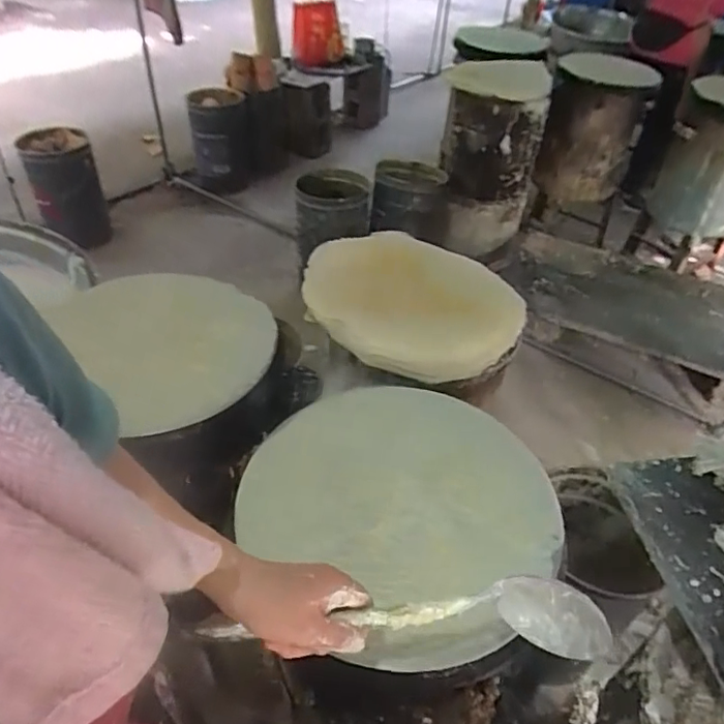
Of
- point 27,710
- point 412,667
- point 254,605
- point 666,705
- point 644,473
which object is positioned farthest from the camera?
point 644,473

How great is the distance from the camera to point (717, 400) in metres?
2.01

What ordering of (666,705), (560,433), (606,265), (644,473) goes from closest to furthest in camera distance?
1. (666,705)
2. (644,473)
3. (560,433)
4. (606,265)

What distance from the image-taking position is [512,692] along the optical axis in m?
1.29

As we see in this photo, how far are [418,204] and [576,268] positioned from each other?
2.194 ft

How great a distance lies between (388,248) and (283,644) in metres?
0.88

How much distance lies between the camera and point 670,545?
700 mm

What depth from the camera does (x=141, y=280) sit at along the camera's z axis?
3.537 ft

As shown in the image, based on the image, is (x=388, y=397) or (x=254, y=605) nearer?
(x=254, y=605)

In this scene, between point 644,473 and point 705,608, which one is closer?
point 705,608

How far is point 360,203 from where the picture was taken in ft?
7.38

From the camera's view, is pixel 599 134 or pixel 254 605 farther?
pixel 599 134

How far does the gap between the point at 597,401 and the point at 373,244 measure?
125.0 centimetres

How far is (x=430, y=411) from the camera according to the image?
32.88 inches

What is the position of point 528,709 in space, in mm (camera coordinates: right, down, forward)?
(368, 769, 1285)

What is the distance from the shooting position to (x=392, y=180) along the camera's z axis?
2314 mm

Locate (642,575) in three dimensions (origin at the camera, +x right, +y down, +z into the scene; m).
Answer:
(0.629, 0.478, 1.298)

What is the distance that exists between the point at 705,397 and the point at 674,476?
1.51 m

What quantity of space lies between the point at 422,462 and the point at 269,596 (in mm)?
358

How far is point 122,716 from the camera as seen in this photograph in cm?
32.1

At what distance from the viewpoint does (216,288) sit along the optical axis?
1.06 metres

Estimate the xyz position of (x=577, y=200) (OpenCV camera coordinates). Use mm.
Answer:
(968, -727, 2601)

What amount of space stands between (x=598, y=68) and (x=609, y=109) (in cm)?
15.1
